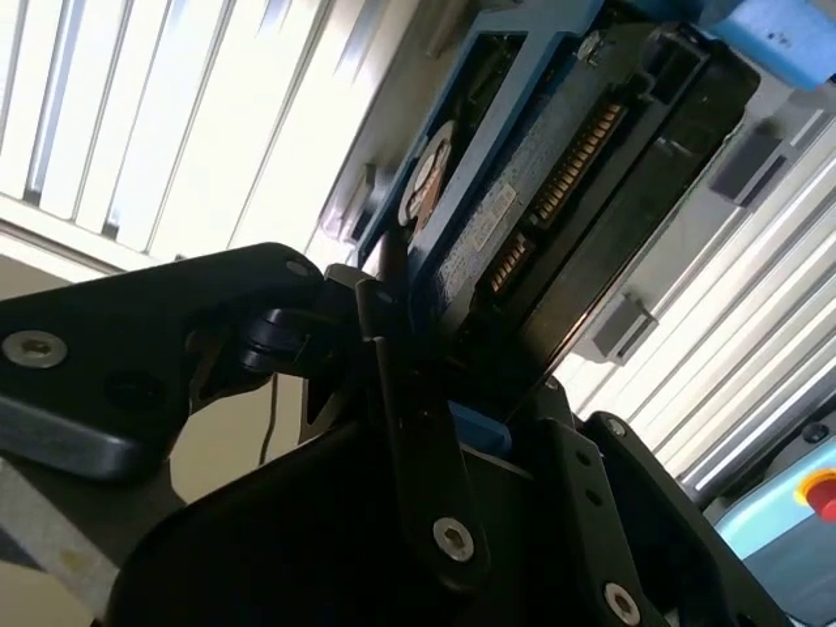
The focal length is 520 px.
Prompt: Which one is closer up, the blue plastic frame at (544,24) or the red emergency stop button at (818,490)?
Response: blue plastic frame

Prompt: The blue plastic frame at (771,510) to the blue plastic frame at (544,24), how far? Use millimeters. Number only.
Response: 391

